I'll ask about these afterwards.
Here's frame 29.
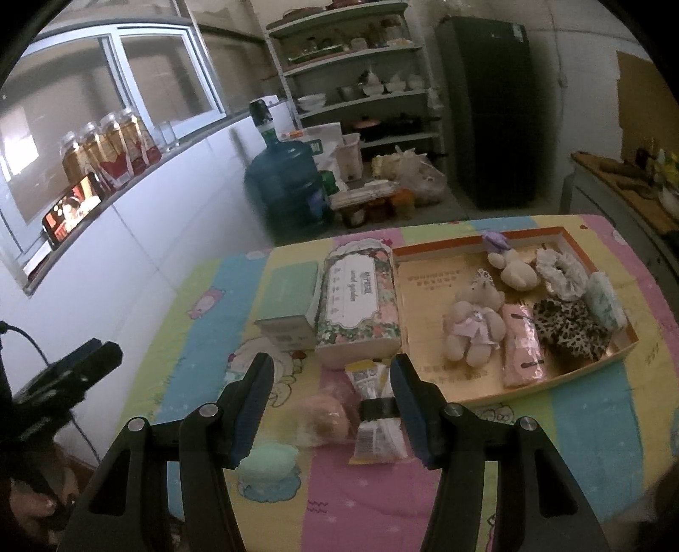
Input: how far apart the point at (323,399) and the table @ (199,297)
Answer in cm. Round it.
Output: 37 cm
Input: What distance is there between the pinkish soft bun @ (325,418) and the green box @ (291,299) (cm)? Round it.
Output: 14 cm
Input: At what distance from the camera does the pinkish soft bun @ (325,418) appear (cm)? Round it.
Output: 21 cm
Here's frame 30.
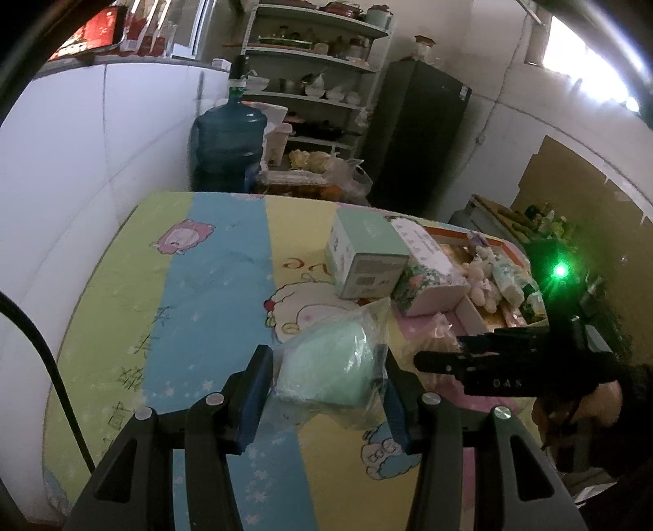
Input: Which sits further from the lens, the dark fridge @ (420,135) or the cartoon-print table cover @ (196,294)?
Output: the dark fridge
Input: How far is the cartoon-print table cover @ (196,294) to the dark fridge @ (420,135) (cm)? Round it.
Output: 197 cm
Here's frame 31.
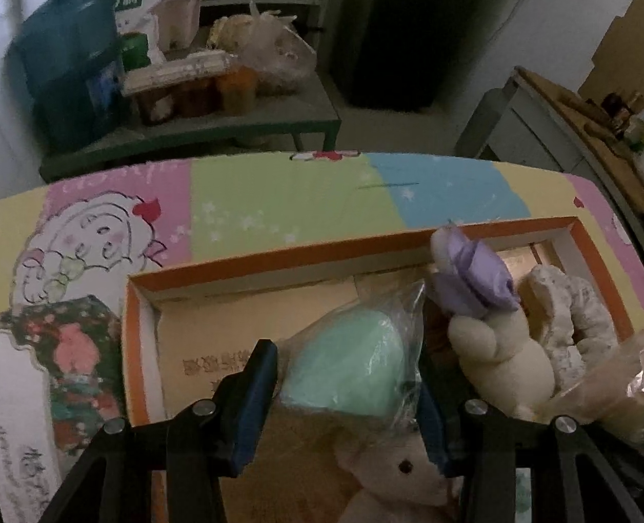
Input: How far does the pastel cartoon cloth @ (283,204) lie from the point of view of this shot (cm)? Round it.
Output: 19 cm
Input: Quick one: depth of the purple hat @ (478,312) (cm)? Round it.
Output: 12 cm
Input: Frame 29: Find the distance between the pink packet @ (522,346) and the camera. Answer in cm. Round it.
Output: 21 cm
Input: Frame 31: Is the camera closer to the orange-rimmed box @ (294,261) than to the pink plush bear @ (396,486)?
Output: no
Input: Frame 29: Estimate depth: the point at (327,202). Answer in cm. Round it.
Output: 100 cm
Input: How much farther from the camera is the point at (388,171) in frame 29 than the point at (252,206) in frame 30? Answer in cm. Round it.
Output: 72 cm
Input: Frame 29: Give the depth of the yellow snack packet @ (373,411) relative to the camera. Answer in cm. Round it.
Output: 21 cm
